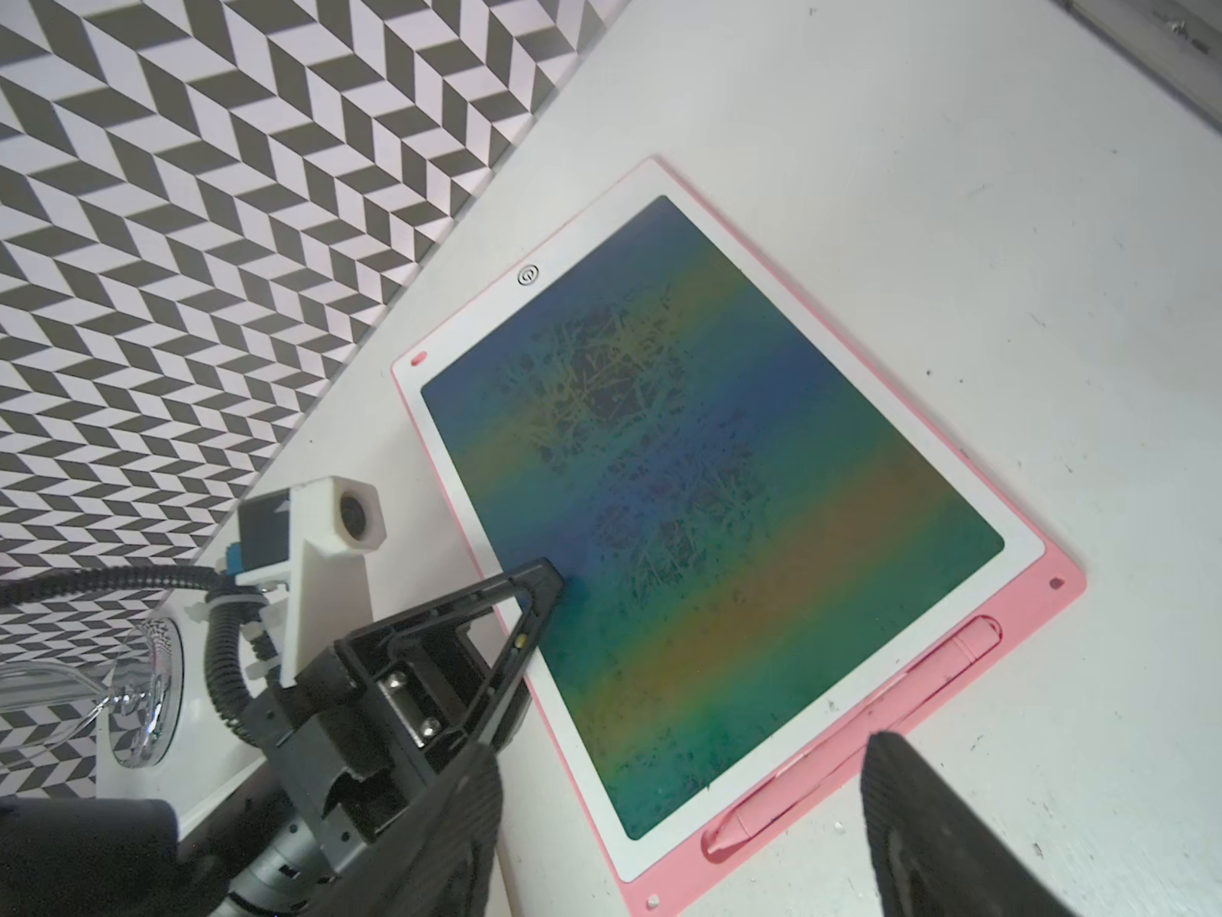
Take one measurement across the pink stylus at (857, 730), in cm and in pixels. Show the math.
Physical size ≈ 14.5 cm
Opposite edges: (704, 852), (997, 621)
Size in the image = √((997 - 704)² + (852 - 621)²) = 373 px
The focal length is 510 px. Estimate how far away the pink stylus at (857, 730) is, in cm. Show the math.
Depth = focal length × physical size / size in the image = 510 × 14.5 / 373 = 19.8 cm
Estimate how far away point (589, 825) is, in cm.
24.7
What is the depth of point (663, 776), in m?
0.229
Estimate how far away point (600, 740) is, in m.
0.243
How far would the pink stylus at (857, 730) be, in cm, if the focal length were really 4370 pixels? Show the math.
Depth = focal length × physical size / size in the image = 4370 × 14.5 / 373 = 169.9 cm
